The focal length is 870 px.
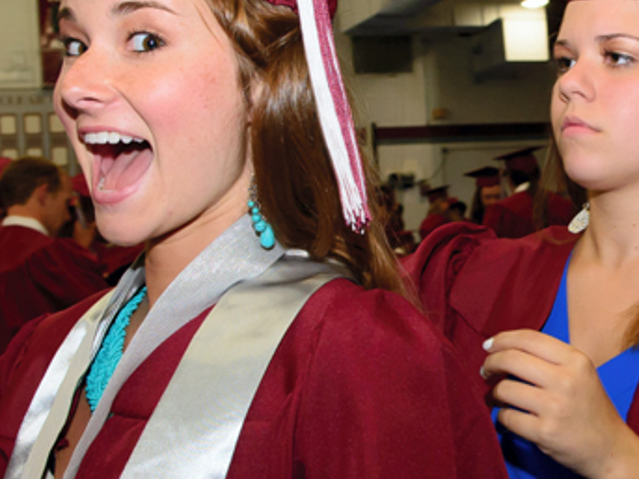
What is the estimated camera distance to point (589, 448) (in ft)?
3.69

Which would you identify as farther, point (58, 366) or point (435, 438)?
point (58, 366)

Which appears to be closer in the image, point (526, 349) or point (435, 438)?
point (435, 438)

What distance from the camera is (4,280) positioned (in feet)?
15.2

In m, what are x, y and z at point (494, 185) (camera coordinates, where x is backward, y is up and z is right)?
(-8.70, 0.55, 1.77)

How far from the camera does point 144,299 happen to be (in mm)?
1340

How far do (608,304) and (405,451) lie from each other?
2.68 feet

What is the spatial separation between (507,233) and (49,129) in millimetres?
7844

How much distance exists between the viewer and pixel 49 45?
471 inches

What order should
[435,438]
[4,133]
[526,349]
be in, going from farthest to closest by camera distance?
[4,133] → [526,349] → [435,438]

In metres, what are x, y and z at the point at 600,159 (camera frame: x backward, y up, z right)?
(-1.49, 0.14, 0.50)

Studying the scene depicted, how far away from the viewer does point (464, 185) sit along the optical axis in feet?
47.5

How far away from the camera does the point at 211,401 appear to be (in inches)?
37.6

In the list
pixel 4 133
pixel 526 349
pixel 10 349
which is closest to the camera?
pixel 526 349

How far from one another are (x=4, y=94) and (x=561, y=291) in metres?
11.5

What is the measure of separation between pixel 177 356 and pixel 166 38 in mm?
371

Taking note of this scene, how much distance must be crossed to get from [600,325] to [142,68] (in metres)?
0.96

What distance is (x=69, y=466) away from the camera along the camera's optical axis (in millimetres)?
1068

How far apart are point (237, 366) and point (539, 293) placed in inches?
34.1

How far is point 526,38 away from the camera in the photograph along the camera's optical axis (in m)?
12.8

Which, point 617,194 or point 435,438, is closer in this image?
point 435,438

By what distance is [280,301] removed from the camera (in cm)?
101

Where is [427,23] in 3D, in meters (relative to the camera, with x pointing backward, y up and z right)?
(-12.99, 3.24, 1.63)
